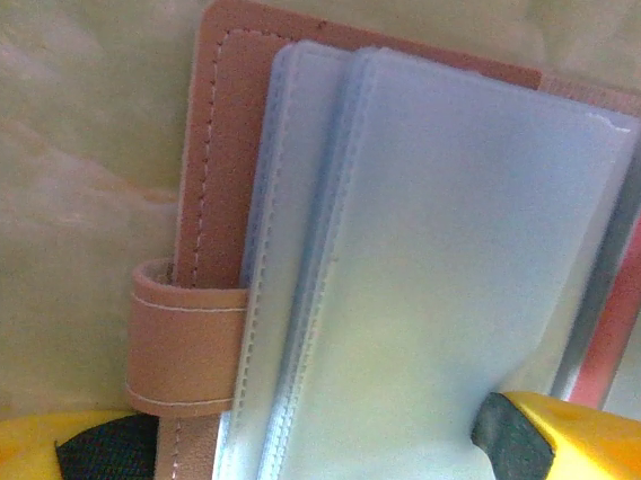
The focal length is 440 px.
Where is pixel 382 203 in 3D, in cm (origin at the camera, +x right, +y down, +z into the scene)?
(0.9, -0.5, 6.5)

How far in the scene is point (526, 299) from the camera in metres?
0.08

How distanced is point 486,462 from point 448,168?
6.8cm

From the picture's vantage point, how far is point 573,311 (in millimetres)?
86

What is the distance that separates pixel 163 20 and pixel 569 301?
0.08m

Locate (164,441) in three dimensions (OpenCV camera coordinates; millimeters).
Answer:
(-27, 35, 74)

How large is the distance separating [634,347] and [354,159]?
0.245 ft

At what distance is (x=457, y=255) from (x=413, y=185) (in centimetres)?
1.5

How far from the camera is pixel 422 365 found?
79 mm

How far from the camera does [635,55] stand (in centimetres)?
7.8

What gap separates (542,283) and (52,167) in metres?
0.08

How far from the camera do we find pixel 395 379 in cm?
7.8

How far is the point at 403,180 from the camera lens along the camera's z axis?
0.07 m

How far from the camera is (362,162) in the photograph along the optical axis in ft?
0.20

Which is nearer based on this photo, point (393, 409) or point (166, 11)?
point (166, 11)

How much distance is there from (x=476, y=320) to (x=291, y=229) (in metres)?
0.04

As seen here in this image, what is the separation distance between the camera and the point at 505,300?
0.259ft

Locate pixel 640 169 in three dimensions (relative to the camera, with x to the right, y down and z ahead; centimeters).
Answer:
(5.7, -1.3, 8.0)

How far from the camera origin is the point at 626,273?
8.7 centimetres
